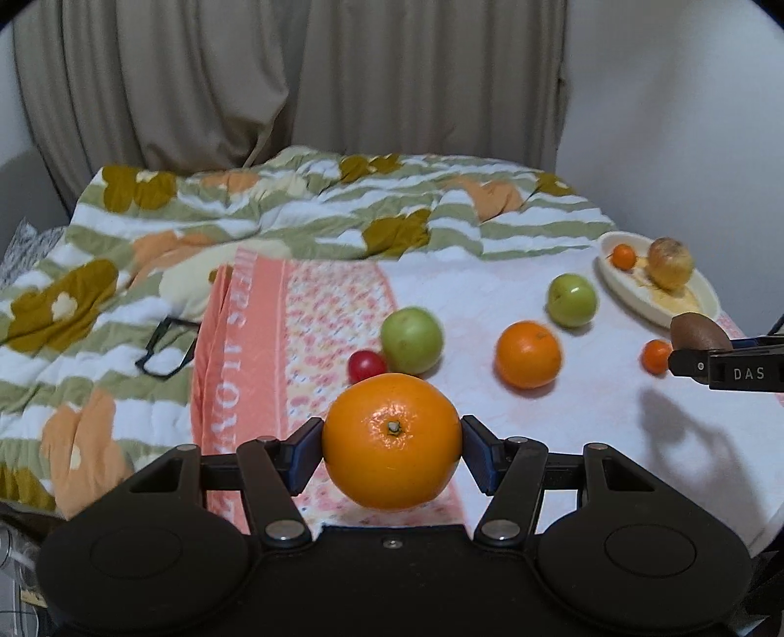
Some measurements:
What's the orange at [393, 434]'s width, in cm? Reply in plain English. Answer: Width-wise, the orange at [393, 434] comes in at 5.3 cm.
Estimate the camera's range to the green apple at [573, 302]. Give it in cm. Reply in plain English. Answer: Relative to the camera, the green apple at [573, 302] sits at a depth of 32.3 cm.
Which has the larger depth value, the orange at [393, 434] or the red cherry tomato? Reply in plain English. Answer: Out of the orange at [393, 434] and the red cherry tomato, the one further from the camera is the red cherry tomato.
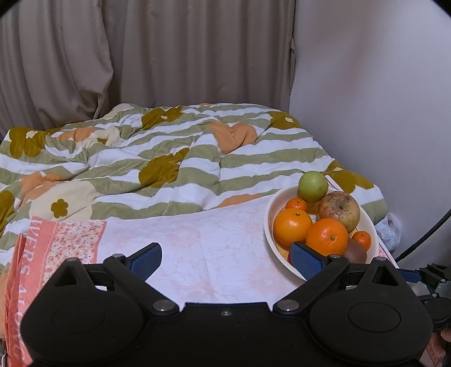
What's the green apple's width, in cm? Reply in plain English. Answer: Width-wise, the green apple comes in at 5.0 cm.
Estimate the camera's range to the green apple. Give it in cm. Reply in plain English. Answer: Relative to the camera, the green apple sits at a depth of 31.9 cm.
